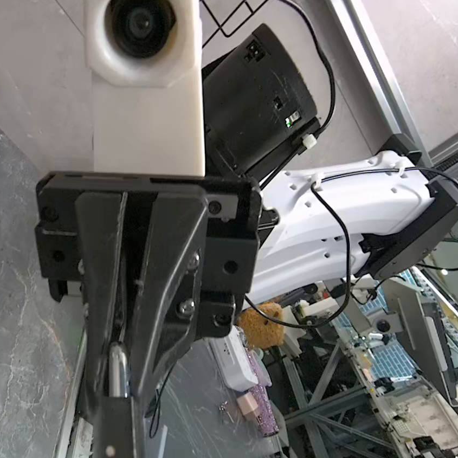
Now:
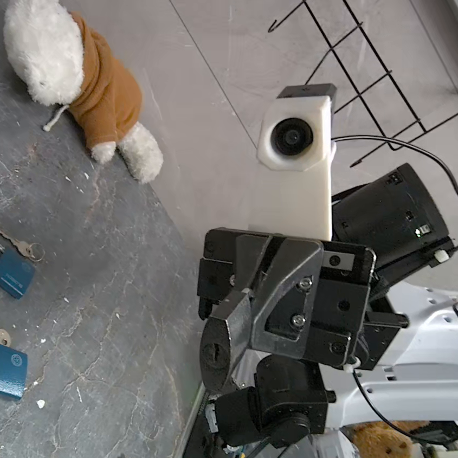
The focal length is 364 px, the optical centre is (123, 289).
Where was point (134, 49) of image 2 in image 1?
out of view
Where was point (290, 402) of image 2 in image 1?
moved
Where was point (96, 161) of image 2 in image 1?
out of view
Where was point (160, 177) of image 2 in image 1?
out of view
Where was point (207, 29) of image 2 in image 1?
out of view
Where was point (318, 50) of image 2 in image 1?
out of view
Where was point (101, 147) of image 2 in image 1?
out of view
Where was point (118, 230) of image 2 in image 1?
out of view
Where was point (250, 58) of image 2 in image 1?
out of view
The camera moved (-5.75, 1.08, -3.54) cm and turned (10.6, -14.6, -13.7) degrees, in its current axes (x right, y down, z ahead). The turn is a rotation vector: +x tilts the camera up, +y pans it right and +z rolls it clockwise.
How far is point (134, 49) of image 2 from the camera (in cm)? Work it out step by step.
In image 1: out of view, so can't triangulate
Estimated depth ≈ 66.9 cm
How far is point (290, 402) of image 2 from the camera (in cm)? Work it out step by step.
In image 1: it moved, so can't triangulate
Estimated depth ≈ 39.4 cm
